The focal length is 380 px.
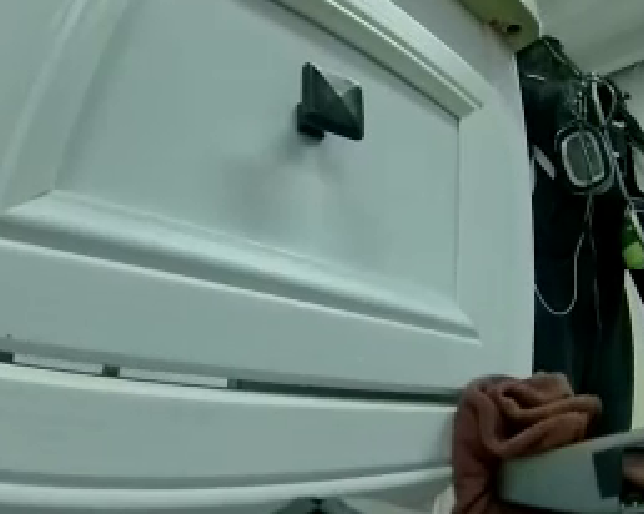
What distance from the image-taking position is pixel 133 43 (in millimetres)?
129

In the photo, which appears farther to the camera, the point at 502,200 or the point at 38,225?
the point at 502,200

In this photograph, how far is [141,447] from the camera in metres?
0.099

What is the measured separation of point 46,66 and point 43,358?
0.097m

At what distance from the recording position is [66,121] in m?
0.109

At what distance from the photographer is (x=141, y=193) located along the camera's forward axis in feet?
0.401

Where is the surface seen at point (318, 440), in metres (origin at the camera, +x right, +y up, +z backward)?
(-0.001, -0.071, -0.135)

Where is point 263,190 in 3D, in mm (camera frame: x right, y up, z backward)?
(-23, 27, -151)

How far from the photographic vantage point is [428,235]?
201mm

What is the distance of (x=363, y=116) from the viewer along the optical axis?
163mm

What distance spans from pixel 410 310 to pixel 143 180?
0.129 m

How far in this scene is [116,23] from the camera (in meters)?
0.124

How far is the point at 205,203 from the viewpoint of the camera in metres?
0.136

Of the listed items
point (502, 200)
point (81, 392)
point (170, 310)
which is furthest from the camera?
point (502, 200)

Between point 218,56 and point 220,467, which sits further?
point 218,56

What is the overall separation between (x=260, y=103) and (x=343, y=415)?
0.447 ft

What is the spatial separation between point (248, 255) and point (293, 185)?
0.040m

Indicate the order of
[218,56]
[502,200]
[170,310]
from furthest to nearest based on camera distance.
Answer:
[502,200] > [218,56] > [170,310]

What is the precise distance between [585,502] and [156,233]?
197mm

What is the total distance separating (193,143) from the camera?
0.137 m

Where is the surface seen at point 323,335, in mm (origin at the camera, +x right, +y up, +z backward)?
(1, -31, -146)

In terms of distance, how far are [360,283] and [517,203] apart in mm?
173

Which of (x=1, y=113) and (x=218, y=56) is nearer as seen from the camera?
(x=1, y=113)
